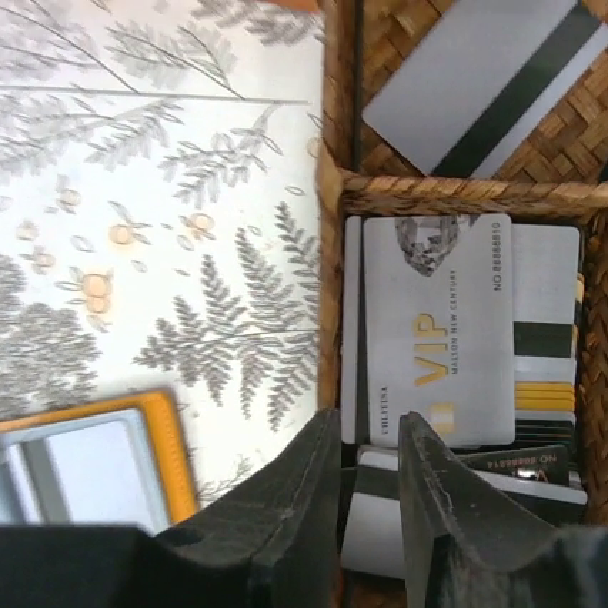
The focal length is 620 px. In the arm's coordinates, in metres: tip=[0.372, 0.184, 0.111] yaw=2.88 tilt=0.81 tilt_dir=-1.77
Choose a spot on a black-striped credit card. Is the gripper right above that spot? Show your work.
Black-striped credit card: pixel (505, 53)
Where the gripper would land: (386, 383)
Gap right in the picture ≈ 0.045 m
Gap up in the picture ≈ 0.124 m
Picture right, in the arm's axes = (cos(yaw), sin(yaw)) = (cos(2.88), sin(2.88)) = (-0.966, 0.259)
Picture up, in the arm's axes = (-sin(yaw), cos(yaw)) = (-0.259, -0.966)
Move = gap right * picture right + gap up * picture up = 0.045 * (-0.966, 0.259) + 0.124 * (-0.259, -0.966) = (-0.076, -0.108) m
Target = tip + move = (0.372, 0.184) + (-0.076, -0.108) = (0.296, 0.076) m
Length of the move = sqrt((-0.076)^2 + (-0.108)^2) = 0.132 m
Lined up (within 0.02 m)? 0.132 >= 0.02, so no
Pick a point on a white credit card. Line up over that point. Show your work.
White credit card: pixel (438, 257)
Where the gripper would land: (386, 383)
Gap right in the picture ≈ 0.020 m
Gap up in the picture ≈ 0.047 m
Picture right, in the arm's axes = (cos(yaw), sin(yaw)) = (cos(2.88), sin(2.88)) = (-0.966, 0.259)
Picture up, in the arm's axes = (-sin(yaw), cos(yaw)) = (-0.259, -0.966)
Move = gap right * picture right + gap up * picture up = 0.020 * (-0.966, 0.259) + 0.047 * (-0.259, -0.966) = (-0.031, -0.040) m
Target = tip + move = (0.372, 0.184) + (-0.031, -0.040) = (0.341, 0.144) m
Length of the move = sqrt((-0.031)^2 + (-0.040)^2) = 0.051 m
Lined up before the move (within 0.02 m)? 0.051 >= 0.02, so no
